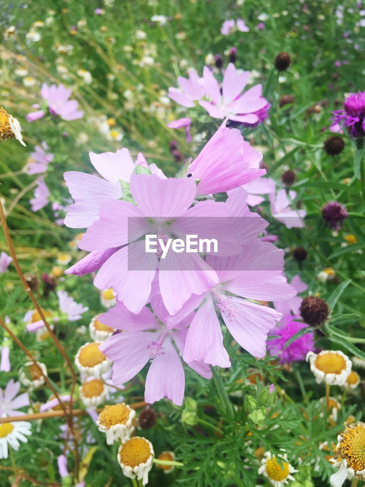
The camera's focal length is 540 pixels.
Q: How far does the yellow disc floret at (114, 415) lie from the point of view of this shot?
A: Approximately 24.7 centimeters.
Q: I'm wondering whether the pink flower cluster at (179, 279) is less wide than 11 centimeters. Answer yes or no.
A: Yes.
